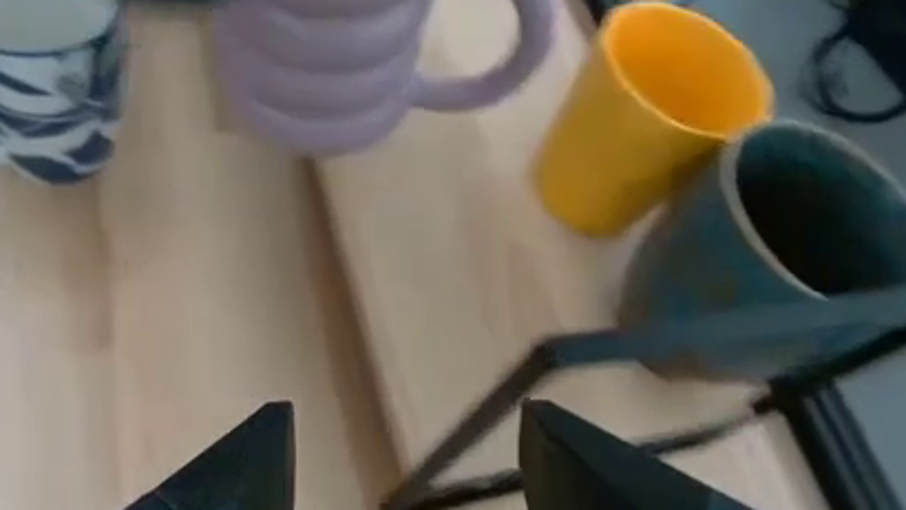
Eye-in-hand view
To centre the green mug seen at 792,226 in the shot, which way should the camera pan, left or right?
Right.
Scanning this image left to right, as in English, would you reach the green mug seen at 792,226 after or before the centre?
After.
